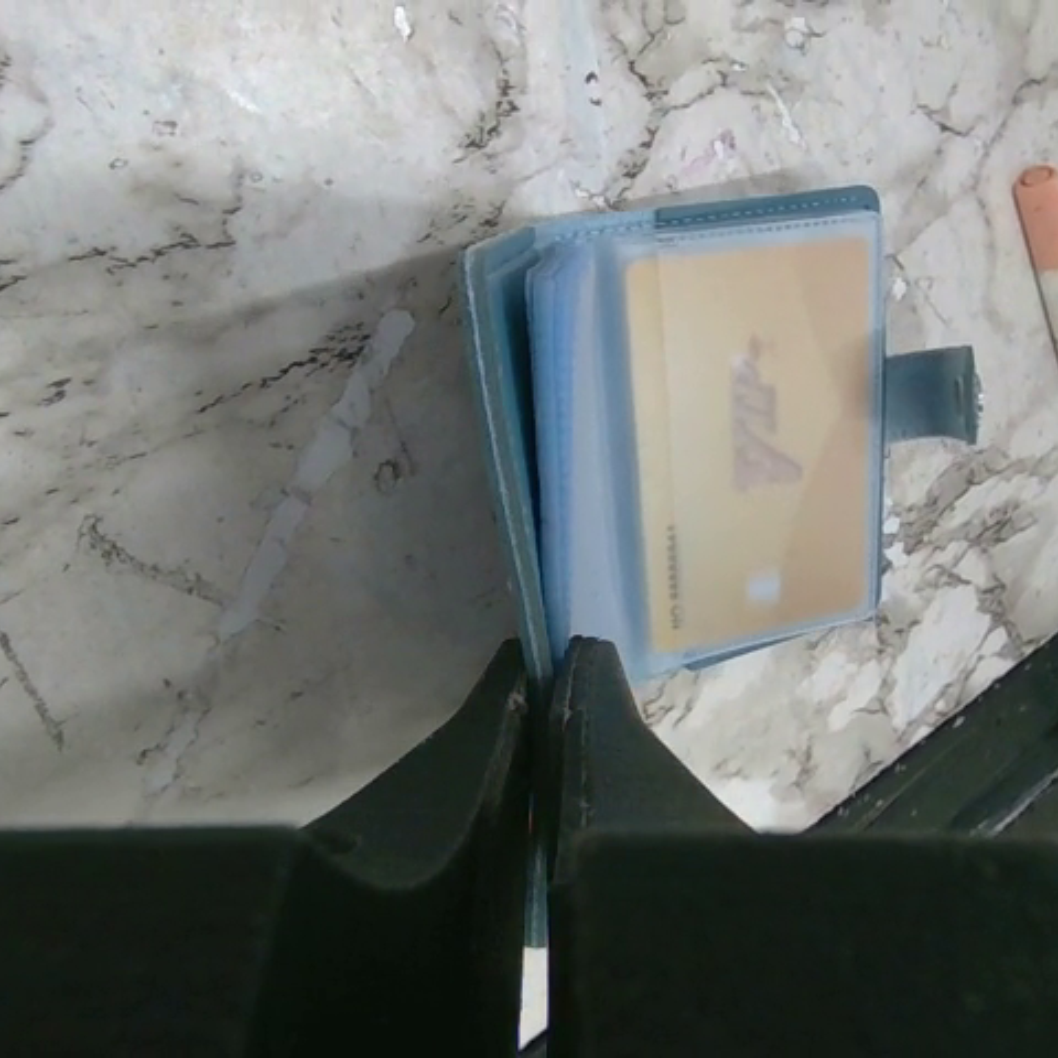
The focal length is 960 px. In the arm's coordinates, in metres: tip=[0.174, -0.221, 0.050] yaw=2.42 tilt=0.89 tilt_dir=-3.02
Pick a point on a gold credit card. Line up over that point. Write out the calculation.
Gold credit card: at (750, 318)
Where the gripper would land: (416, 595)
Error right in the image ≈ 0.053 m
Error up in the image ≈ 0.050 m
Image right, in the arm's axes = (cos(yaw), sin(yaw)) = (cos(2.42), sin(2.42)) = (-0.751, 0.661)
Image up, in the arm's axes = (-sin(yaw), cos(yaw)) = (-0.661, -0.751)
Move = error right × image right + error up × image up = 0.053 × (-0.751, 0.661) + 0.050 × (-0.661, -0.751) = (-0.073, -0.003) m
New position = tip + move = (0.174, -0.221) + (-0.073, -0.003) = (0.101, -0.224) m
Length of the move = √((-0.073)² + (-0.003)²) = 0.073 m
Lined up before the move (within 0.02 m)? 0.073 ≥ 0.02, so no
